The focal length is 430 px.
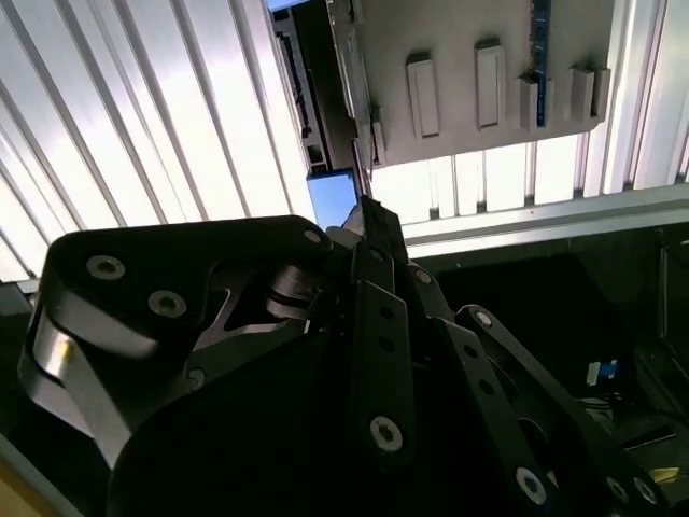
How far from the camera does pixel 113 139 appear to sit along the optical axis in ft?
1.124

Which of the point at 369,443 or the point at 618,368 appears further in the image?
the point at 618,368

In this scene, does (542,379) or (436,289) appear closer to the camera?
(542,379)

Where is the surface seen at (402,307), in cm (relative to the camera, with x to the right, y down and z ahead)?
(1.4, 1.2, 9.8)

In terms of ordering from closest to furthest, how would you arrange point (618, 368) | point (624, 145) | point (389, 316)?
point (389, 316) → point (624, 145) → point (618, 368)

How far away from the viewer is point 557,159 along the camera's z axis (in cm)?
33.6

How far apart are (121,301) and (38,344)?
0.024m

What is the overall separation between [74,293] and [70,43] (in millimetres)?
324

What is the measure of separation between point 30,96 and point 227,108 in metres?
0.153

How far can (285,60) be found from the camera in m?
0.166

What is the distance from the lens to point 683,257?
3.697 ft

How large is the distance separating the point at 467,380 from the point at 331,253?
0.164ft

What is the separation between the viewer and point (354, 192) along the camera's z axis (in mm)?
188

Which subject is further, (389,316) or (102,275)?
(389,316)

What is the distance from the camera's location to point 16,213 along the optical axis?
0.383 m

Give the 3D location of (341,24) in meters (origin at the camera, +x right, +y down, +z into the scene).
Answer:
(-0.001, -0.100, 0.182)

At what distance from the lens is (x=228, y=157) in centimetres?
34.8

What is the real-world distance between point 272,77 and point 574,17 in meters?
0.208

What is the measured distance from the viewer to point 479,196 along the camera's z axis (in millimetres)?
358

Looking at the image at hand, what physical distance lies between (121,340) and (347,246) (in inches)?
2.97

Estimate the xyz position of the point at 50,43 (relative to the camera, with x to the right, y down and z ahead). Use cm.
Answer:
(-21.2, -15.4, 30.5)

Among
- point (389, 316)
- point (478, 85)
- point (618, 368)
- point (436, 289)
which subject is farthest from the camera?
point (618, 368)

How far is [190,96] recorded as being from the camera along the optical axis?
0.322 metres
